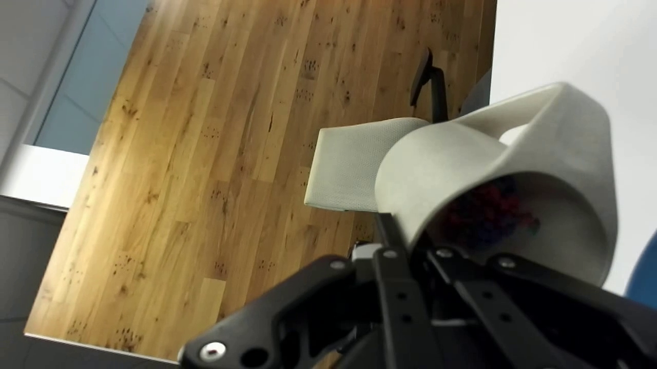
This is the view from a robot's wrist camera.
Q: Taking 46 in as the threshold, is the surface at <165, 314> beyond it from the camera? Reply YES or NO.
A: YES
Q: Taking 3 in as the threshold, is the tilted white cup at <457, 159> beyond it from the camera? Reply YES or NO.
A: YES
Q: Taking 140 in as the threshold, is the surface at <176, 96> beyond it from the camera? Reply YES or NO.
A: NO
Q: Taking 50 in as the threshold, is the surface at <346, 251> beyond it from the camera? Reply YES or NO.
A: YES
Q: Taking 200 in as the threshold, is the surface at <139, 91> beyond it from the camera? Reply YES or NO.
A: NO
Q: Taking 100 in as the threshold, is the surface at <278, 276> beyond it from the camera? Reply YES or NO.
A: NO
